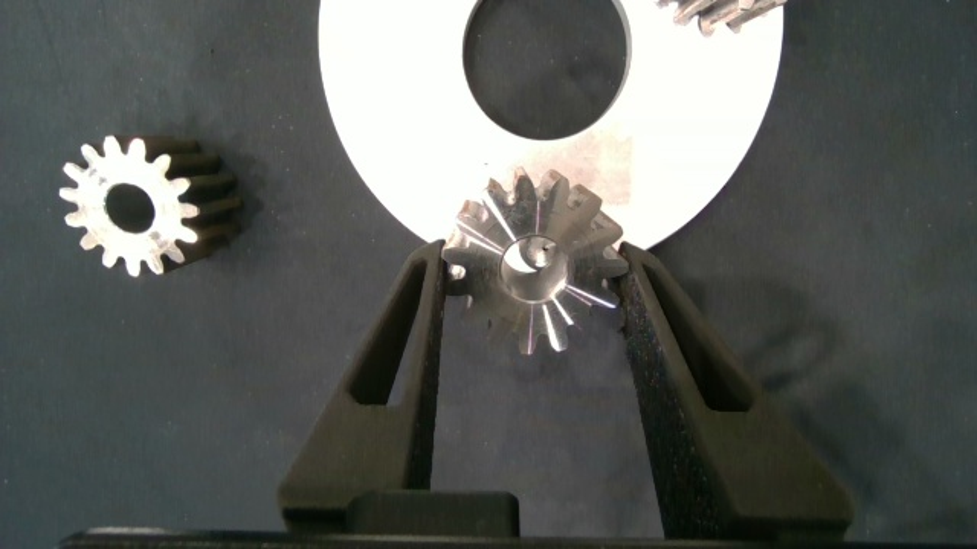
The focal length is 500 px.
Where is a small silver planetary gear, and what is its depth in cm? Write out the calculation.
Location: (154, 199)
Edge pixels: (148, 266), (152, 138)
Apparent size = √((152 − 148)² + (266 − 138)²) = 128 px
Real size ≈ 3.9 cm
Depth = focal length × real size ÷ apparent size = 500 × 3.9 ÷ 128 = 15.2 cm
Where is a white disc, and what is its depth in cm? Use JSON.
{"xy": [657, 157], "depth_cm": 15.7}
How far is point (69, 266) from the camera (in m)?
0.178
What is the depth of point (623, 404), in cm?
18.7
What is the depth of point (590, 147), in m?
0.156
